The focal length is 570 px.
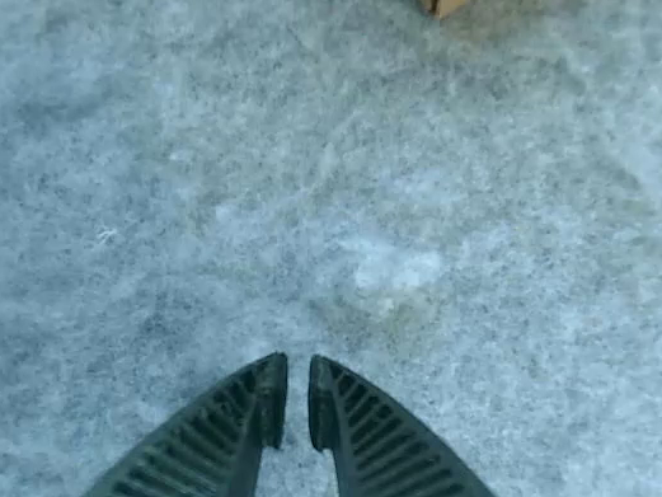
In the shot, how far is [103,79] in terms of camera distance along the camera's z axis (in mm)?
155

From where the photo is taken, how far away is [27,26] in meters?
0.159

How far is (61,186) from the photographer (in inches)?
5.96

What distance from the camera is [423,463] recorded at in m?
0.092

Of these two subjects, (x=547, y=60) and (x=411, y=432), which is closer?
(x=411, y=432)

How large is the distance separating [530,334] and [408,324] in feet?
0.095

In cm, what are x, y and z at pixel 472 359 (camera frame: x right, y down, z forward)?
(3.4, 2.7, 13.7)

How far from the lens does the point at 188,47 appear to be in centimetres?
15.5

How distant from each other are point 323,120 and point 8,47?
89 millimetres

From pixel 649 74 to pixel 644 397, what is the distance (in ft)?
0.261

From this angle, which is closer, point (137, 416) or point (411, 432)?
point (411, 432)

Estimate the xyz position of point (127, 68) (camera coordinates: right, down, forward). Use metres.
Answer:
(-0.054, -0.048, 0.156)

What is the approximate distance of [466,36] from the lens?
0.150 metres

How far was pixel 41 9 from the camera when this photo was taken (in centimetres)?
16.0

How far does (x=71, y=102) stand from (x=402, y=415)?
0.119 meters

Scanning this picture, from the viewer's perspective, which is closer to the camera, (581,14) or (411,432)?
(411,432)

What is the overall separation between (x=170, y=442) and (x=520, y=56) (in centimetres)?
12.3

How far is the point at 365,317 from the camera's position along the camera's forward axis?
140 millimetres

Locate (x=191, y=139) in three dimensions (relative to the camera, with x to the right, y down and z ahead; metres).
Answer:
(-0.037, -0.029, 0.151)

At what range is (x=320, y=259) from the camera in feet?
0.471

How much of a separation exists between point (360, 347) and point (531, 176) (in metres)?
0.060
